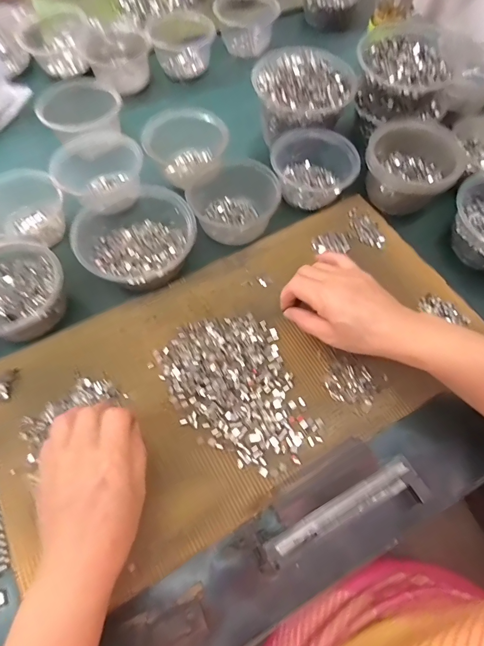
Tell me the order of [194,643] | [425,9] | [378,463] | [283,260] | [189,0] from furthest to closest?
[425,9], [189,0], [283,260], [378,463], [194,643]

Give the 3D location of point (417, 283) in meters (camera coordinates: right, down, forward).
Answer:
(0.217, -0.049, 0.425)

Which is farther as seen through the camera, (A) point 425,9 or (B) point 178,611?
(A) point 425,9

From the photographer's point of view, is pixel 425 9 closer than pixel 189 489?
No

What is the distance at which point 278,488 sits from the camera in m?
0.321

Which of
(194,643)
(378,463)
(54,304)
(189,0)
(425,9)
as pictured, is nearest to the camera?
(194,643)

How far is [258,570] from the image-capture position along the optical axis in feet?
0.979

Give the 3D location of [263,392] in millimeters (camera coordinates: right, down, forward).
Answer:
(23, 73, 361)

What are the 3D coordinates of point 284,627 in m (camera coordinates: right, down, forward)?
(0.044, 0.321, 0.365)

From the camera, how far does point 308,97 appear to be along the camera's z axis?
46.7 cm

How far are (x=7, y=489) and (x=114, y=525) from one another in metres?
0.150

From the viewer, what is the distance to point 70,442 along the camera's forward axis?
0.259 metres

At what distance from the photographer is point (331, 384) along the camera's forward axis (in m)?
0.365

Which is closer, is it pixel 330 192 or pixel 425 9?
pixel 330 192

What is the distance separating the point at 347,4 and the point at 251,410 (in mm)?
774

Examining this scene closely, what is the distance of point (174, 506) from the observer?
12.24 inches

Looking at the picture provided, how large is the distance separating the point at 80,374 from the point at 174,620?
23.9 cm

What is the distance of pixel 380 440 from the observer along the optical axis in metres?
0.343

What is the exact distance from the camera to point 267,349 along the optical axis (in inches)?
14.95

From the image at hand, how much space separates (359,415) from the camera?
0.352m

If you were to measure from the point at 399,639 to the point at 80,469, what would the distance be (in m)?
0.249

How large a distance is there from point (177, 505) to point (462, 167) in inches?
19.64

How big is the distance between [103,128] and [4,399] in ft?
1.258
